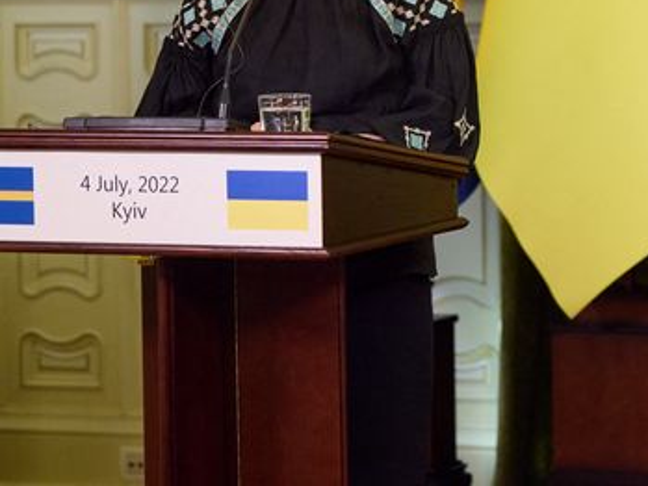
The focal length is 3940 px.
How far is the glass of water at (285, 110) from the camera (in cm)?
490.2
